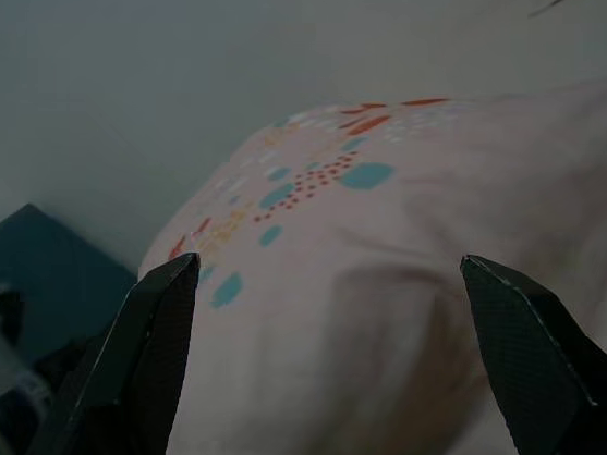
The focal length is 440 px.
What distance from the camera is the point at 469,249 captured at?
6.93 inches

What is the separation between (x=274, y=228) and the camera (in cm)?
25.2

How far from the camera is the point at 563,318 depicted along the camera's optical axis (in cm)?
8.0

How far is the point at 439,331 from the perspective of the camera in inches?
6.85

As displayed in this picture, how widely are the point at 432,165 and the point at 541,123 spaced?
5.3 cm

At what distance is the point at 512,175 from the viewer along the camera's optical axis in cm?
18.9

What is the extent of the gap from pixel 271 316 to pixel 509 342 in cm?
11.4

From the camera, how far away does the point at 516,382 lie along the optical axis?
0.087 metres

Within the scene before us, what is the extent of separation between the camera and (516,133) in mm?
202

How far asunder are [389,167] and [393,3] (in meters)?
0.755

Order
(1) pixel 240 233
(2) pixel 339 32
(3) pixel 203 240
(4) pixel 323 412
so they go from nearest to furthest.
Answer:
(4) pixel 323 412, (1) pixel 240 233, (3) pixel 203 240, (2) pixel 339 32

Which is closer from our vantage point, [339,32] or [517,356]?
[517,356]

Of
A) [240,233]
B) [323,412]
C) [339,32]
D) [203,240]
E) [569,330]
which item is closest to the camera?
[569,330]

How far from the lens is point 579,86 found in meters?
0.212

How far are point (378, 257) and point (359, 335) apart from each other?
0.032m

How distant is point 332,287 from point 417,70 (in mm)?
838

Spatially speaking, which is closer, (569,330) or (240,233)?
(569,330)

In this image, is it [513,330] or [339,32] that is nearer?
[513,330]

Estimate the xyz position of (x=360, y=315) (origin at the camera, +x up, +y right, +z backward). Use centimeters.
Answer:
(-3.4, 2.2, -17.5)

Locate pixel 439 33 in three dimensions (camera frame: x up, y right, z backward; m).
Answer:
(0.383, 0.268, -0.867)

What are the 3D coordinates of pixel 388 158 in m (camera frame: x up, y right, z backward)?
(0.037, 0.045, -0.236)

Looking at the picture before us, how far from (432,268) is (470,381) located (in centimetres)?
4.7

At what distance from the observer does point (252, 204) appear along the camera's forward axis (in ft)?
1.065
